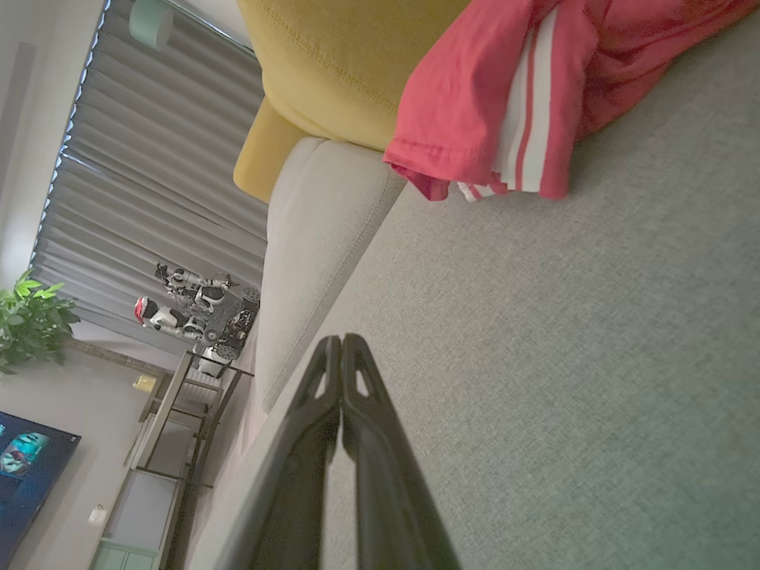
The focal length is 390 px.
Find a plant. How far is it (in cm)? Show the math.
Pixel: (24, 321)
Edges: (8, 289), (47, 360)
Size in pixels = √((47 − 8)² + (360 − 289)²) = 81 px
Real size ≈ 66.2 cm
Distance from the camera = focal length × real size / size in pixels = 390 × 66.2 / 81 = 318.7 cm
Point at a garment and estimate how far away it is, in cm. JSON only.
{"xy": [511, 88], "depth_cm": 19.2}
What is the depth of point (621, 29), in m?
0.162
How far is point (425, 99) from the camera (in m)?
0.234
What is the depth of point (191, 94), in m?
3.363
